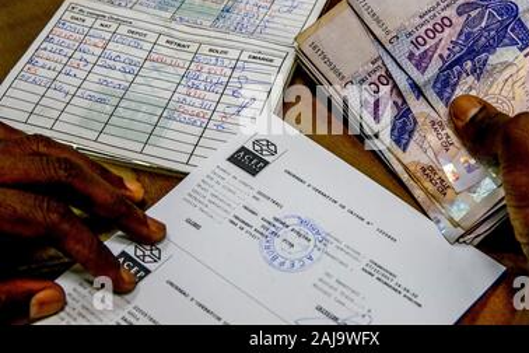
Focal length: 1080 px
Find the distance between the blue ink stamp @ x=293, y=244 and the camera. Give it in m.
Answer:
0.578 m
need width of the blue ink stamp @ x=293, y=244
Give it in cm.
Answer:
3.5 cm
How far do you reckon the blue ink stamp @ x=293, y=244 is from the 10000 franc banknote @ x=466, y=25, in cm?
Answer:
16.5 cm
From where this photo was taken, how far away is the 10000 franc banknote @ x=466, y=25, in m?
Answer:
0.629 m
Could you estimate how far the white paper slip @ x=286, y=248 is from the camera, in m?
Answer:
0.577 m
